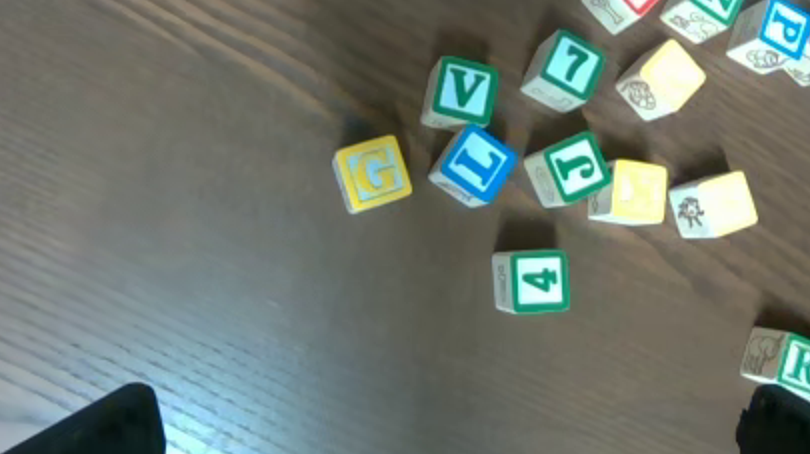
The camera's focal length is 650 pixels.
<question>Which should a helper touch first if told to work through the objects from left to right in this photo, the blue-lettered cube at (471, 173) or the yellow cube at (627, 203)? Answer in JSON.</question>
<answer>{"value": "the blue-lettered cube"}</answer>
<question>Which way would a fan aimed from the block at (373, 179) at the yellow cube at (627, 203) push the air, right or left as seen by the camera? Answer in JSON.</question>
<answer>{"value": "right"}</answer>
